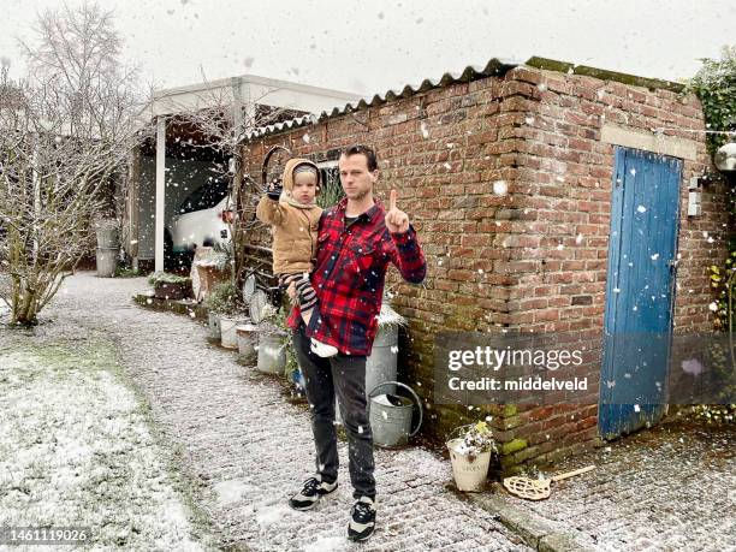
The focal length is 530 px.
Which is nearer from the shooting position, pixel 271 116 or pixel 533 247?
pixel 533 247

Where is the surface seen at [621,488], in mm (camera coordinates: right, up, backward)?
(1768, -1487, -3729)

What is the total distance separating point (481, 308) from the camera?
154 inches

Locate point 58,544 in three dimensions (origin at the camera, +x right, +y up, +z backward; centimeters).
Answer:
(-164, -142, -283)

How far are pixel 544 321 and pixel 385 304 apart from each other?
1356 millimetres

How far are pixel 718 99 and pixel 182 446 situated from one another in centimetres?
562

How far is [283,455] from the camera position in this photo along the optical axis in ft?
13.4

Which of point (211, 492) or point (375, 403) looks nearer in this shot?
point (211, 492)

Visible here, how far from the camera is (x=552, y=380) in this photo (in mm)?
4086

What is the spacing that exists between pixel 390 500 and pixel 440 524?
39 cm

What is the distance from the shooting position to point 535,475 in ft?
12.6

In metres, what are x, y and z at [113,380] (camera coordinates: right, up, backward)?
(-2.61, -1.07, -5.48)

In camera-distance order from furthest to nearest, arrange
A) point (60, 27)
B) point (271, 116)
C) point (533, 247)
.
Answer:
point (60, 27)
point (271, 116)
point (533, 247)

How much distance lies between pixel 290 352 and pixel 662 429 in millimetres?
3682

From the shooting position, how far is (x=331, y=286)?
3008mm

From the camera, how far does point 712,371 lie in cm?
537

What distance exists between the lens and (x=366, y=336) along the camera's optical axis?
301 cm

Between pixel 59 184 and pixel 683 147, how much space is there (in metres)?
7.57

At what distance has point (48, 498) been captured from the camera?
3.27 m

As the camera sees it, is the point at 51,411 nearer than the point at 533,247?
No

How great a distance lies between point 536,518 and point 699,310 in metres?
3.23

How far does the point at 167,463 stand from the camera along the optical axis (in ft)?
12.5

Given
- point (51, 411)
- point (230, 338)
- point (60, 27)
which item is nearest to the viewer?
point (51, 411)
